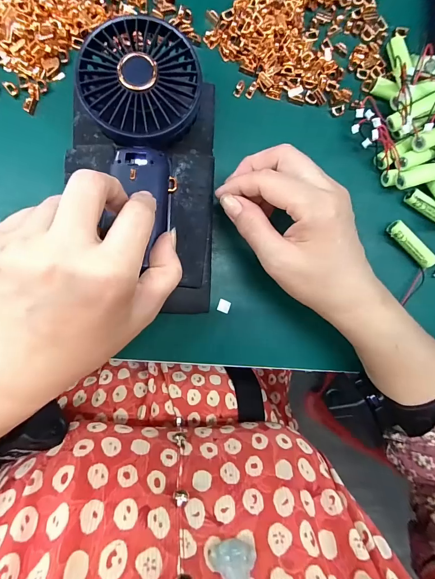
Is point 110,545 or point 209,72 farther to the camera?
point 209,72

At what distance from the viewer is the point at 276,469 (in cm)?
23.1

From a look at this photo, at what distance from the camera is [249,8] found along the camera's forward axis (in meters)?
0.27

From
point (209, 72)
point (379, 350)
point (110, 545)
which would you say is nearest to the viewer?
point (110, 545)

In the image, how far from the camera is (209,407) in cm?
30.8

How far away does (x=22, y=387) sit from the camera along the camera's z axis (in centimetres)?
16.2

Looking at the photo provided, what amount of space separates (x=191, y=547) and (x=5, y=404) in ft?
0.43

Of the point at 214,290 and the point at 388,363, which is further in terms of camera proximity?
the point at 214,290

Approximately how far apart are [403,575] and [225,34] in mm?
417

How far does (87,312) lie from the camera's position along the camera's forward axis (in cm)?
14.8

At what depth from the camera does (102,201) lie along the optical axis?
0.16m

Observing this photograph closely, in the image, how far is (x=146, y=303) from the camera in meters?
0.19

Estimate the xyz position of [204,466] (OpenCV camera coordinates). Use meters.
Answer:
(-0.009, 0.124, 0.230)

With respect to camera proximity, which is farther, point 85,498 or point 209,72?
point 209,72

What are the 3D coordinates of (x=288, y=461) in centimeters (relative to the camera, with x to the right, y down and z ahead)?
(5.1, 12.4, 23.7)

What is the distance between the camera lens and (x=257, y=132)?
0.29 metres

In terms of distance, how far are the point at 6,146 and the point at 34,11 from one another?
0.11m

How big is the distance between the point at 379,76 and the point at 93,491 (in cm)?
39.5

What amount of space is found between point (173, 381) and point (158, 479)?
108 mm

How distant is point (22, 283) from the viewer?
0.456 feet

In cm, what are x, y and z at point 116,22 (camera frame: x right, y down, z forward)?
(-7.1, -18.8, 21.3)

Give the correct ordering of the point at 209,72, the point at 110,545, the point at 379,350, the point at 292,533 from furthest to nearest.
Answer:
the point at 209,72 → the point at 379,350 → the point at 292,533 → the point at 110,545

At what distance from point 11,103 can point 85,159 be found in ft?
0.32
